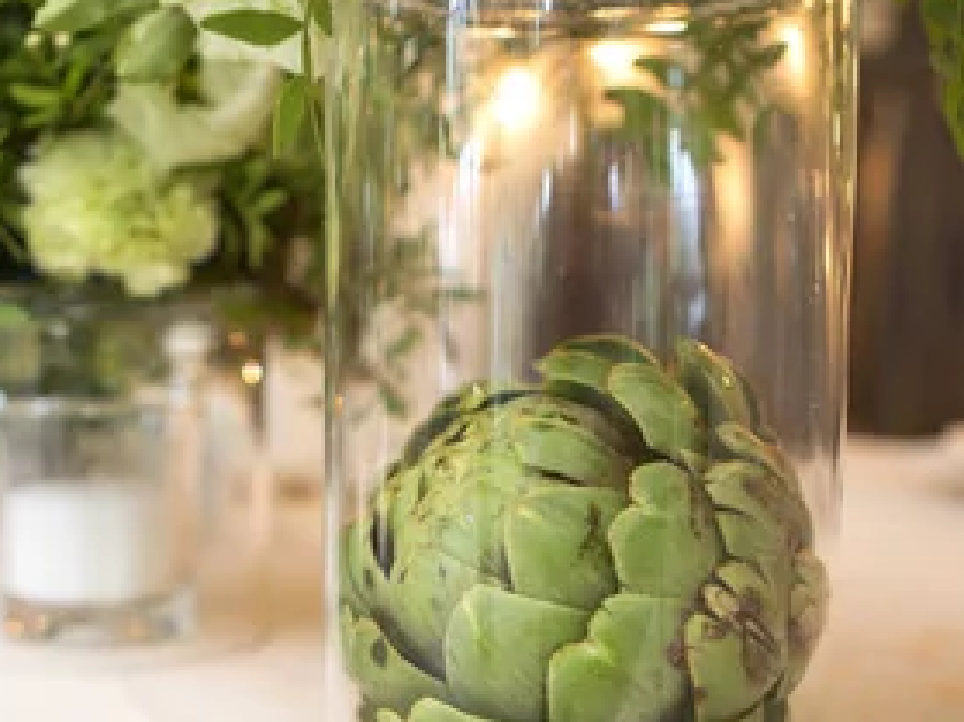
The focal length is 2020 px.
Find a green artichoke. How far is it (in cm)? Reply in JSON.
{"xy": [575, 606], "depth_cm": 37.7}
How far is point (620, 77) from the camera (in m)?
0.404
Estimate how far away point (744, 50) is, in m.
0.407
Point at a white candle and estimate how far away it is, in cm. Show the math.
Location: (84, 544)
Endpoints: (1, 540), (167, 544)
Span in the image = √((167 − 1)² + (544 − 540)²) = 166 px
True span ≈ 4.8 cm
Distance from the camera = focal length × true span / span in the image = 2020 × 4.8 / 166 = 58.4 cm
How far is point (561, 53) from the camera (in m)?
0.404
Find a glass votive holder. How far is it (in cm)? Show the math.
Location: (91, 519)
Endpoints: (81, 399), (101, 640)
Span in the image = √((101 − 81)² + (640 − 399)²) = 242 px
True span ≈ 7.0 cm
Distance from the camera = focal length × true span / span in the image = 2020 × 7.0 / 242 = 58.4 cm
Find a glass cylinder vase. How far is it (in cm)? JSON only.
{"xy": [585, 395], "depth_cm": 38.9}
